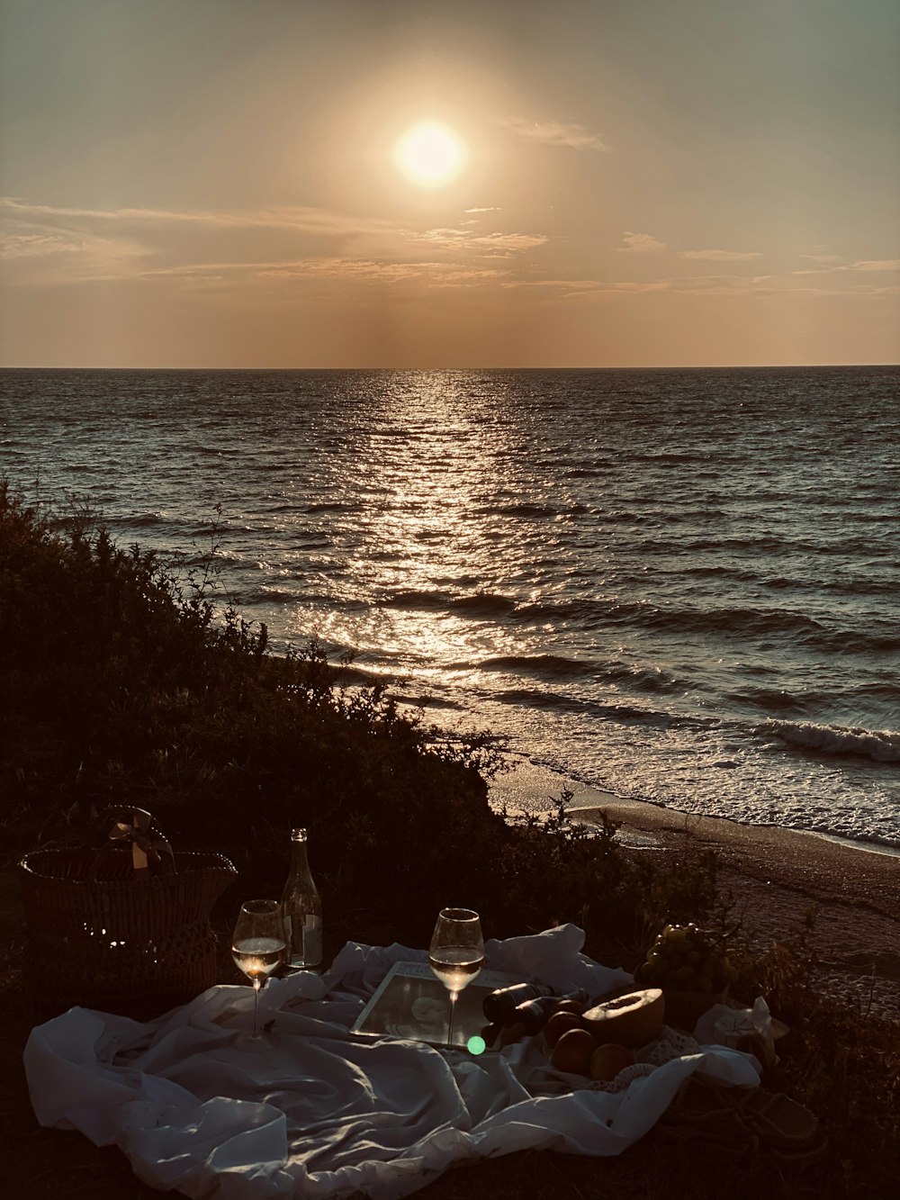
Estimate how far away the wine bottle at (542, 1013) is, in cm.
457.8
